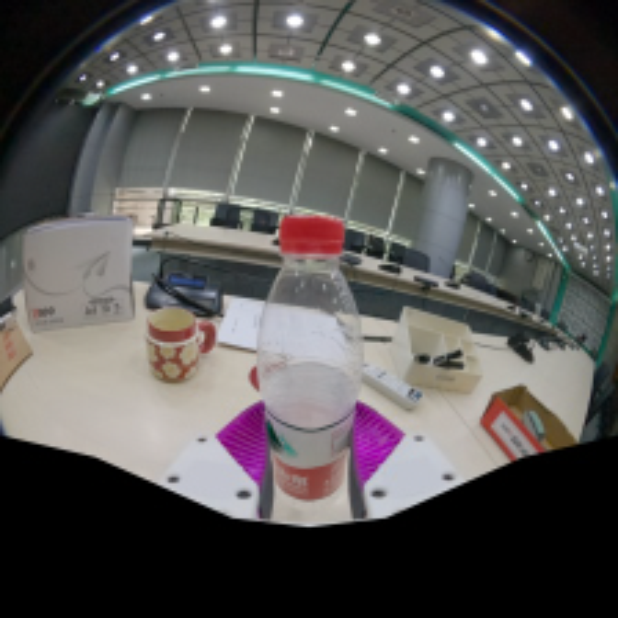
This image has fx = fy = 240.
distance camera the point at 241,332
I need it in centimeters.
It's roughly 49.0 cm from the lens.
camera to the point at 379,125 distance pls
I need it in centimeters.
Roughly 310.1 cm from the viewpoint.
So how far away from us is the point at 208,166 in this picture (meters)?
Around 3.943 m.
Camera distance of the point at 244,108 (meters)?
3.311 m or so.
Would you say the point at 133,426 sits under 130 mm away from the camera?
no
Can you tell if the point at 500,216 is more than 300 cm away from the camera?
yes
